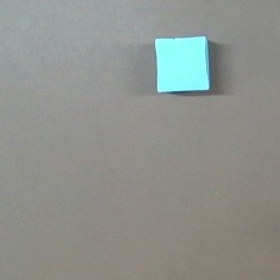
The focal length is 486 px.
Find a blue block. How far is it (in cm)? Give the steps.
Pixel: (183, 65)
Edge pixels: (183, 38), (184, 93)
Span in pixels = √((184 − 183)² + (93 − 38)²) = 55 px
Actual span ≈ 6.3 cm
Distance from the camera = focal length × actual span / span in pixels = 486 × 6.3 / 55 = 55.7 cm
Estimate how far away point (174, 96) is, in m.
0.622
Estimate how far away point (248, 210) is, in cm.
64.9
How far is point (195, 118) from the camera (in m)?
0.626
